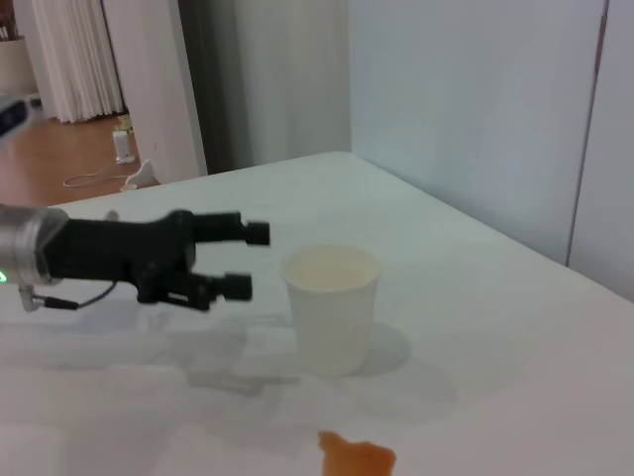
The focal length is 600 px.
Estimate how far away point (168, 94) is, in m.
1.981
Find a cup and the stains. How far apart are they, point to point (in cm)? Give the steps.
Cup: at (331, 308), depth ≈ 41.3 cm
Stains: at (358, 458), depth ≈ 38.0 cm
Difference across the image ≈ 9.1 cm
Depth difference = 41.3 − 38.0 = 3.3 cm
Distance = √(difference across the image² + depth difference²) = √(9.1² + 3.3²) = 9.7 cm
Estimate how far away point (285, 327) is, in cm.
51.3
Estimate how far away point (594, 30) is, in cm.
51.6
